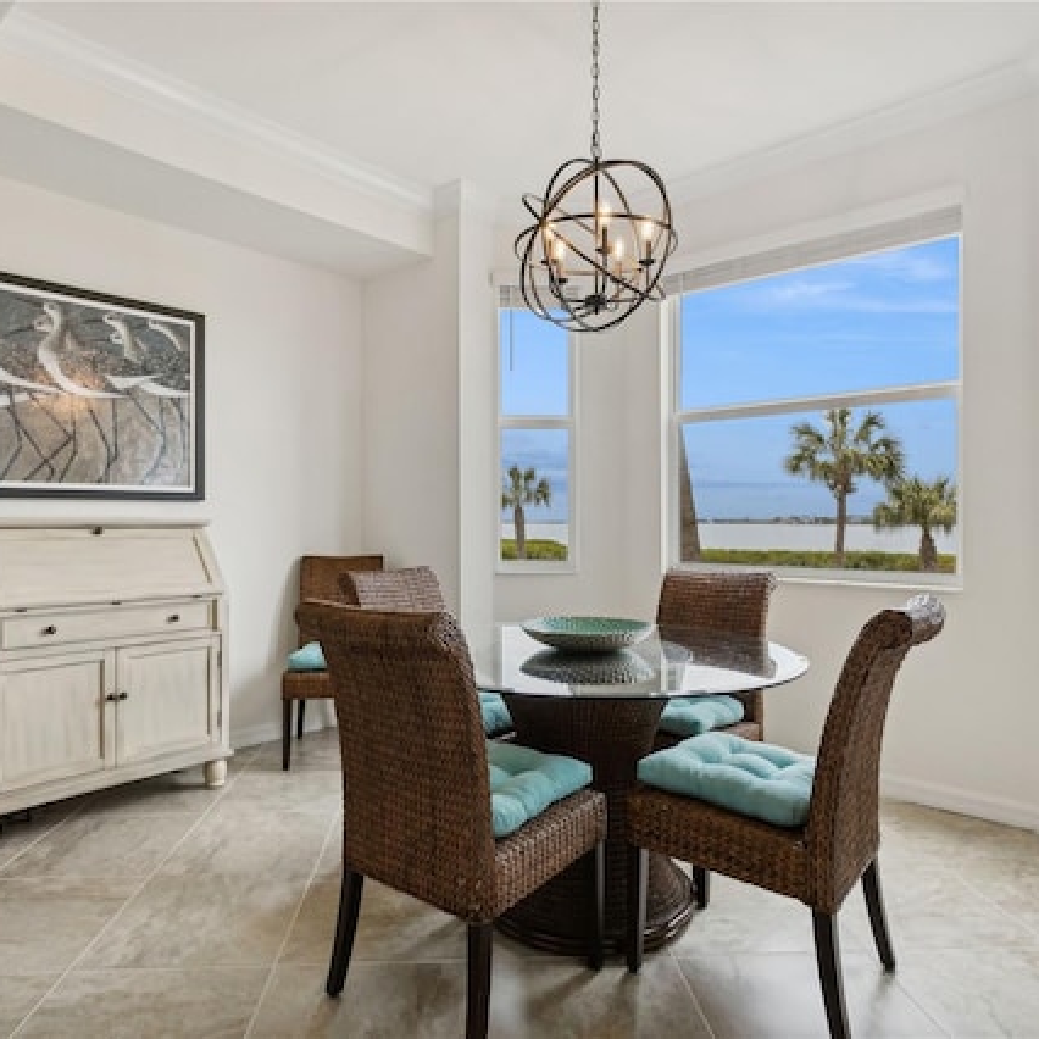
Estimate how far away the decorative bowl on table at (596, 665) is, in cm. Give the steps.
Edges: (520, 667), (652, 667)
True size ≈ 34.8 cm
Size in pixels = 652 − 520 = 132 px
Focal length ≈ 730 px
Distance = focal length × true size ÷ size in pixels = 730 × 34.8 ÷ 132 = 192.5 cm
